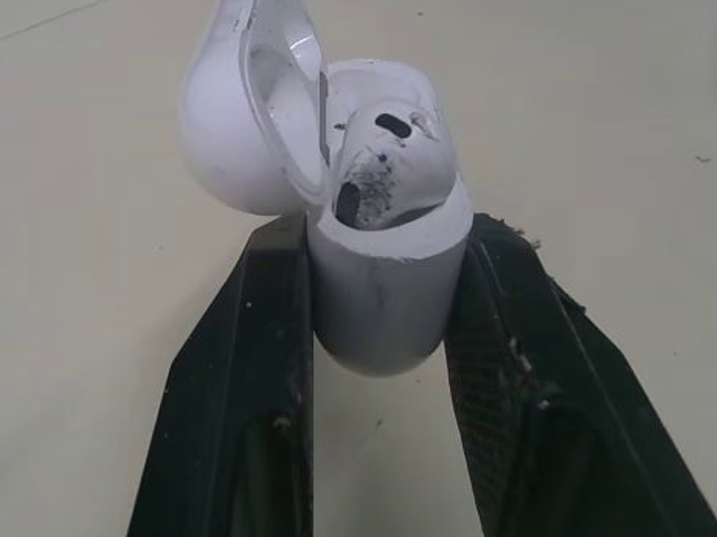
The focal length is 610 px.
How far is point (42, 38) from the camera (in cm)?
27.0
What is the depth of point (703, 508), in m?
0.055
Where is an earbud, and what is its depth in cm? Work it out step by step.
Position in the image: (396, 162)
Opposite edges: (335, 165), (455, 165)
Span in the image = 455 - 335 = 120 px
Physical span ~ 1.5 cm
Depth = focal length * physical span / span in the image = 610 * 1.5 / 120 = 7.6 cm
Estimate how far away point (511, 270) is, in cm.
7.0
